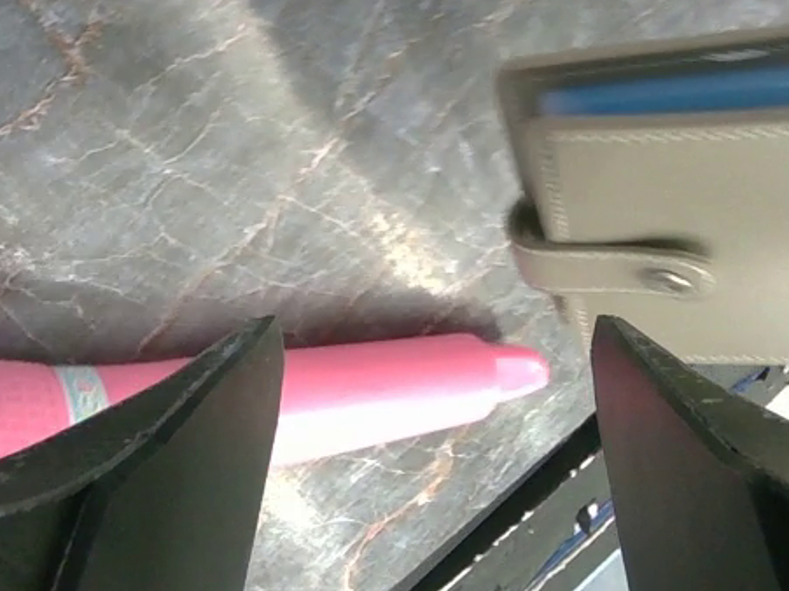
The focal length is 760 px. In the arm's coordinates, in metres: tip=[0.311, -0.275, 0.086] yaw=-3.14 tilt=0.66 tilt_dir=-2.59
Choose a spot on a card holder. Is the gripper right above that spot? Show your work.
Card holder: pixel (688, 215)
Spot straight below the gripper: (276, 173)
Gap right in the image ≈ 0.052 m
Gap up in the image ≈ 0.016 m (measured parallel to the ground, though from here the point appears below the landing spot)
Image right, in the arm's axes = (cos(yaw), sin(yaw)) = (cos(-3.14), sin(-3.14)) = (-1.000, -0.002)
Image up, in the arm's axes = (-sin(yaw), cos(yaw)) = (0.002, -1.000)
Move = gap right * image right + gap up * image up = 0.052 * (-1.000, -0.002) + 0.016 * (0.002, -1.000) = (-0.052, -0.016) m
Target = tip + move = (0.311, -0.275) + (-0.052, -0.016) = (0.259, -0.291) m
Length of the move = sqrt((-0.052)^2 + (-0.016)^2) = 0.054 m
Lined up (within 0.02 m)? 0.054 >= 0.02, so no
